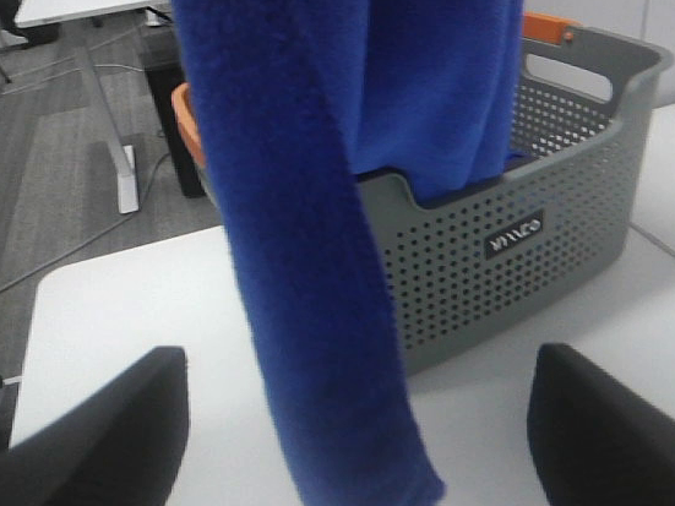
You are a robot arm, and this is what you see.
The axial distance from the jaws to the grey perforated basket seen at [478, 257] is 31.0cm.
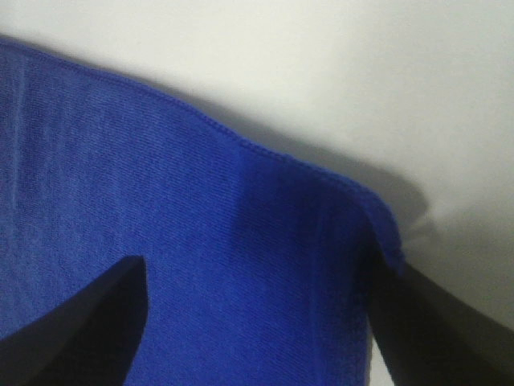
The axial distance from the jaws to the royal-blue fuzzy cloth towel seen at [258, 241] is 2.0cm.
